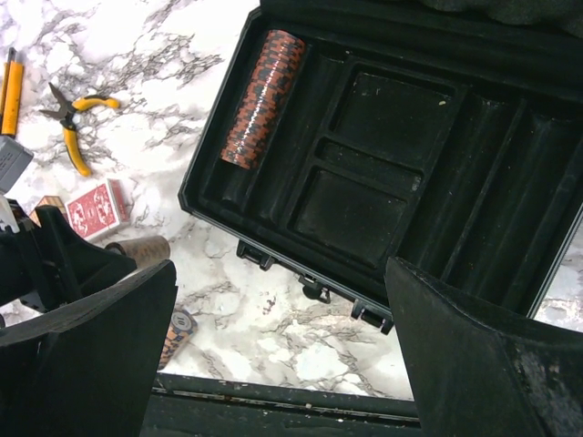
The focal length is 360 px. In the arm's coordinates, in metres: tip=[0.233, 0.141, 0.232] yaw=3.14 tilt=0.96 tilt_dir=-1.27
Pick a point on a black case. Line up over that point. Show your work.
Black case: at (425, 145)
Where the gripper would land: (373, 245)
Offset right in the image ≈ 0.049 m
Offset up in the image ≈ 0.090 m
Image right, in the arm's axes = (cos(yaw), sin(yaw)) = (cos(3.14), sin(3.14)) = (-1.000, 0.002)
Image up, in the arm's axes = (-sin(yaw), cos(yaw)) = (-0.002, -1.000)
Move = offset right × image right + offset up × image up = 0.049 × (-1.000, 0.002) + 0.090 × (-0.002, -1.000) = (-0.049, -0.090) m
Goal = tip + move = (0.233, 0.141) + (-0.049, -0.090) = (0.184, 0.051) m
Distance to move = √((-0.049)² + (-0.090)²) = 0.102 m
Lined up before moving (within 0.02 m)? 0.102 ≥ 0.02, so no
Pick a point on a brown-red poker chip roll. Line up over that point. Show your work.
Brown-red poker chip roll: at (280, 58)
Where the gripper would land: (373, 245)
Offset right in the image ≈ -0.075 m
Offset up in the image ≈ 0.177 m
Image right, in the arm's axes = (cos(yaw), sin(yaw)) = (cos(3.14), sin(3.14)) = (-1.000, 0.002)
Image up, in the arm's axes = (-sin(yaw), cos(yaw)) = (-0.002, -1.000)
Move = offset right × image right + offset up × image up = -0.075 × (-1.000, 0.002) + 0.177 × (-0.002, -1.000) = (0.075, -0.177) m
Goal = tip + move = (0.233, 0.141) + (0.075, -0.177) = (0.308, -0.036) m
Distance to move = √(0.075² + (-0.177)²) = 0.192 m
Lined up before moving (within 0.02 m)? 0.192 ≥ 0.02, so no
